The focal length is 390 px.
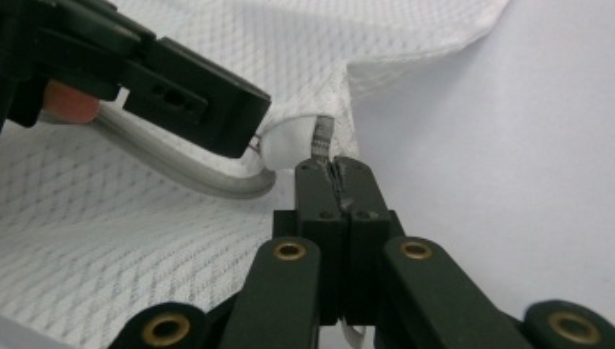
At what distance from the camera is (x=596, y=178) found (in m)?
0.180

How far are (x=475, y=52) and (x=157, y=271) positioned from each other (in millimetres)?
213

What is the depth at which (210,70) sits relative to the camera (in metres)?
0.115

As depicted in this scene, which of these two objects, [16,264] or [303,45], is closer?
[16,264]

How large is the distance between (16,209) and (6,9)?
10.8 centimetres

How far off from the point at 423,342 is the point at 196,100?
89 mm

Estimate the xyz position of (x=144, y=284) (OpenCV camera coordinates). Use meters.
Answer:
(-0.055, 0.037, 0.131)

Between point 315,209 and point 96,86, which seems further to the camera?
point 96,86

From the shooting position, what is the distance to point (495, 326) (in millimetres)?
53

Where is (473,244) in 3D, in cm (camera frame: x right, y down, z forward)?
(6.9, 2.9, 16.0)

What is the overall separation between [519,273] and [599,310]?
0.029 metres

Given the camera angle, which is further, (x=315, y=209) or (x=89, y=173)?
(x=89, y=173)

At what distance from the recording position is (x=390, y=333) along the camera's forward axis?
7.3 cm

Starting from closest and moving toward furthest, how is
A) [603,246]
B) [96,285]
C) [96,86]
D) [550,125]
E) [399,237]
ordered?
[399,237] → [96,86] → [96,285] → [603,246] → [550,125]

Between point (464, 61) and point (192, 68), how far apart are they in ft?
0.576

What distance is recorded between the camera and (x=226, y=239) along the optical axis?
0.469 feet

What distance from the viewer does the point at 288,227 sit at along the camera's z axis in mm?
91

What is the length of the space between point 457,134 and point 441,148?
14mm

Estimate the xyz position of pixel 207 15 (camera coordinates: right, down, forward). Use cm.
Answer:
(-6.3, -10.0, 24.4)

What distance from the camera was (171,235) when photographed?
149mm

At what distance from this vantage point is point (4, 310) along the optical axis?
0.139m

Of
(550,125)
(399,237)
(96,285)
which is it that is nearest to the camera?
(399,237)

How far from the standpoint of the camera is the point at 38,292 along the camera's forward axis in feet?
0.469
